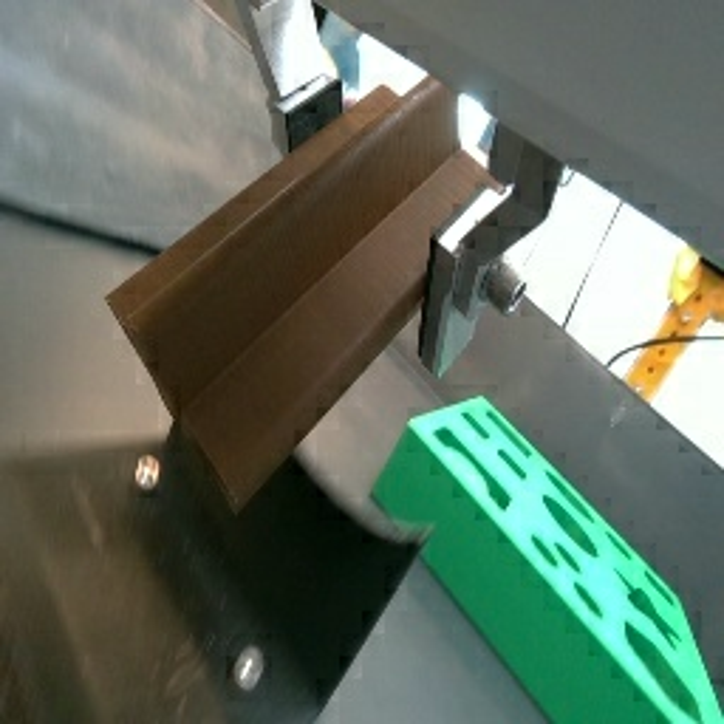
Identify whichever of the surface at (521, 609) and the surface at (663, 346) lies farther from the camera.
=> the surface at (663, 346)
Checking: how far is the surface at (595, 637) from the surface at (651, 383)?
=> 382 mm
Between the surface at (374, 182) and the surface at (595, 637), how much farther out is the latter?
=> 120 mm
